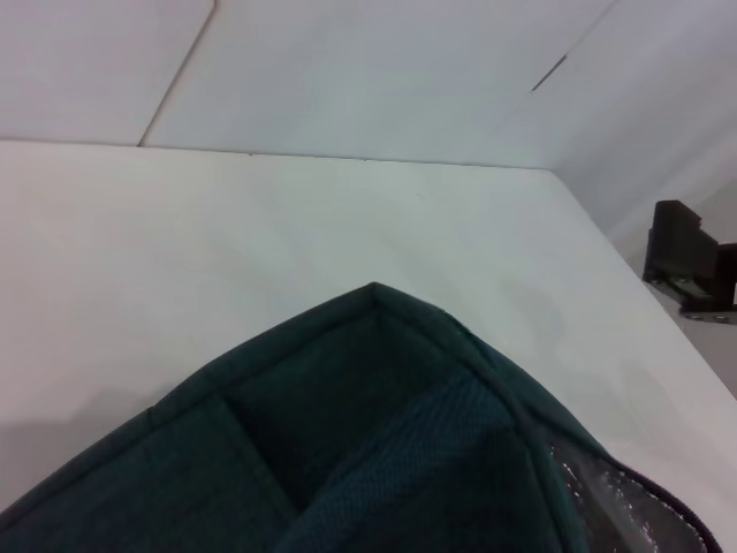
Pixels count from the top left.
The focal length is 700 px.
Camera-to-spot at pixel (28, 237) range? Measure in centimeters. Roughly is fine. Tell me briefly.
Roughly 37 centimeters from the viewpoint.
Which is farther away in this picture, the spot at pixel (219, 43) or the spot at pixel (639, 152)? Tell me briefly.
The spot at pixel (639, 152), I'd say.
what is distance of the spot at pixel (207, 25) to the camera
Measure in centimeters. Roughly is fine. Answer in a sentence.
It's about 40 centimeters away.
